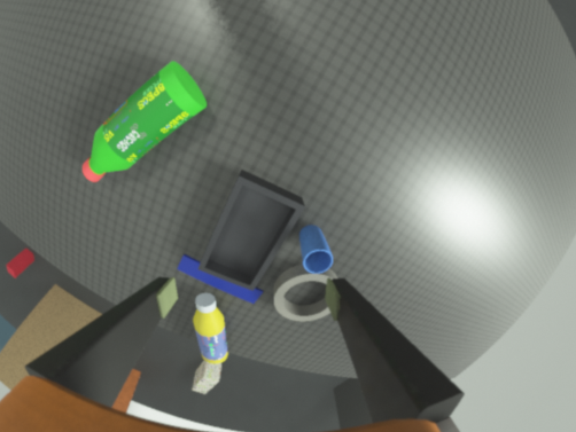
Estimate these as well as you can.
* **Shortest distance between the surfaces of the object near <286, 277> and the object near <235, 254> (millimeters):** 32
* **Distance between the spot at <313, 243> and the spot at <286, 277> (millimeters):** 87
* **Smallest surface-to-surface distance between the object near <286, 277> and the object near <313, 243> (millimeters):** 31
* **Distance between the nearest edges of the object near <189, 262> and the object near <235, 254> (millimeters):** 9
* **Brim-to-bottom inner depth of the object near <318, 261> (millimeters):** 58
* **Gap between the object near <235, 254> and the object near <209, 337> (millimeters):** 49
